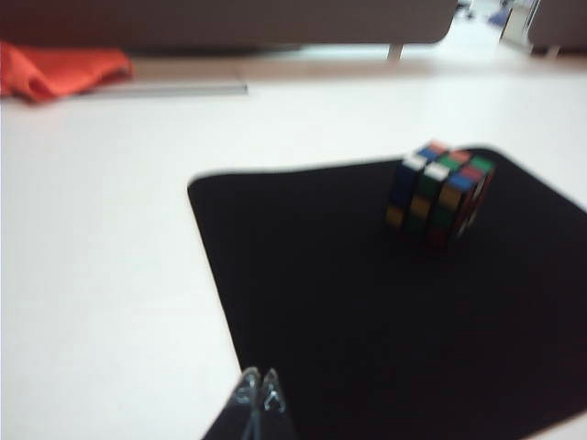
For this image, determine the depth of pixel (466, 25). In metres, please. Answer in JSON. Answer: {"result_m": 1.088}
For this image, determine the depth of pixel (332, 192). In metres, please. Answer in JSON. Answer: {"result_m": 0.387}
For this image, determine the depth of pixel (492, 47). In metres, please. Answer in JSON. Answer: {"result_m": 0.918}
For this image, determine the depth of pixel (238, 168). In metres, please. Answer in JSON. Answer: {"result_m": 0.409}
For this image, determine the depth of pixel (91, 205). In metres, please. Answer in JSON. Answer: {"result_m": 0.340}
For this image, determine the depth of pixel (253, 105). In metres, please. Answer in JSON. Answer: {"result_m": 0.534}
